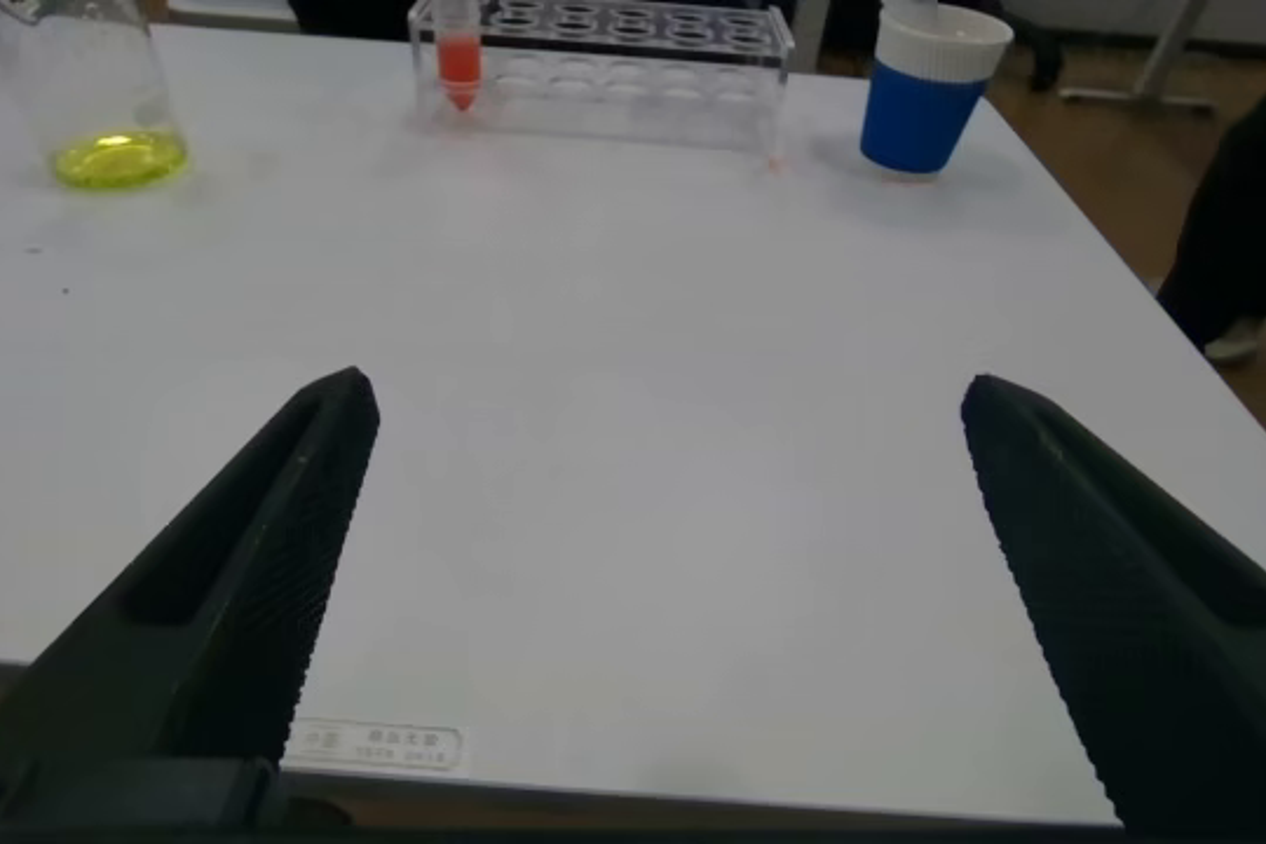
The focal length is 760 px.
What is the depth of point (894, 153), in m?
0.49
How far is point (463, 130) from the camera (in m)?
0.51
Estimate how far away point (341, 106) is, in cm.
52.7
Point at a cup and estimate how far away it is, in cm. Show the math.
Pixel: (938, 55)
Edge pixels: (872, 81), (979, 97)
Size in pixels = sqrt((979 - 872)^2 + (97 - 81)^2) = 108 px
True size: about 6.4 cm
Distance = focal length * true size / size in pixels = 760 * 6.4 / 108 = 45.0 cm
